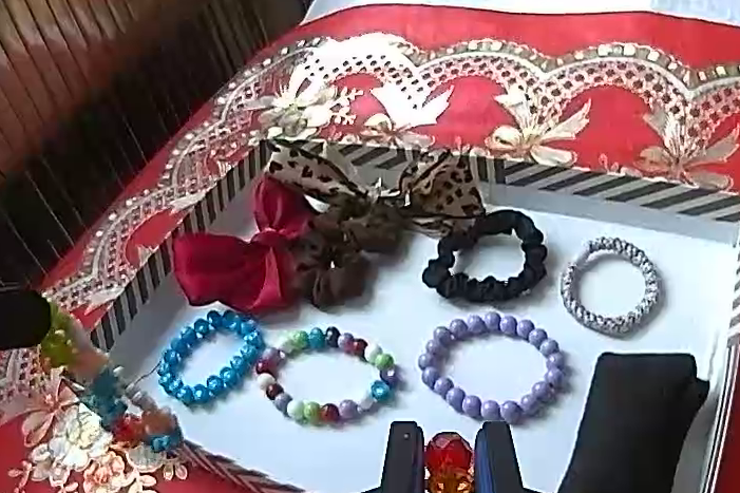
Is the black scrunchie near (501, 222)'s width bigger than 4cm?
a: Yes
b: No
a
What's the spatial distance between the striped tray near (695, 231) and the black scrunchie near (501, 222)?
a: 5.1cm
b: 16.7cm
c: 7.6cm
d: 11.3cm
d
